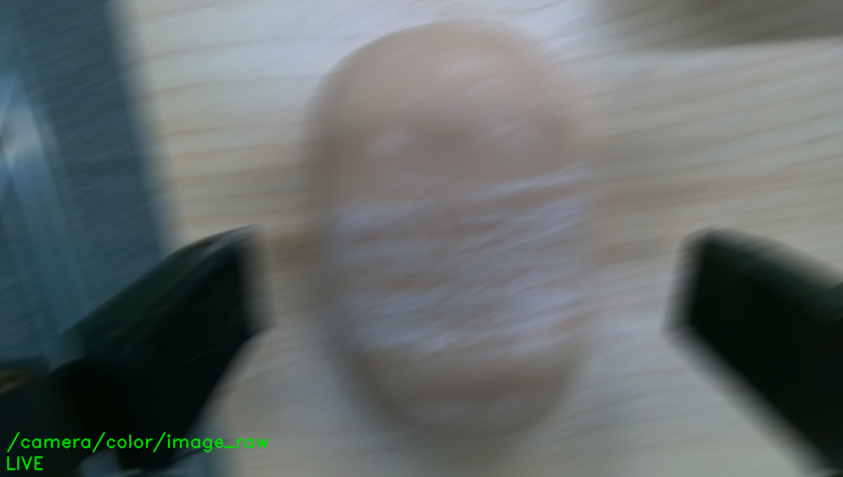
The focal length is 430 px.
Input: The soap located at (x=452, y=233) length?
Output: Somewhere around 8.3 cm.
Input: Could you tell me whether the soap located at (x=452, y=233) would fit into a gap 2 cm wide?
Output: No.
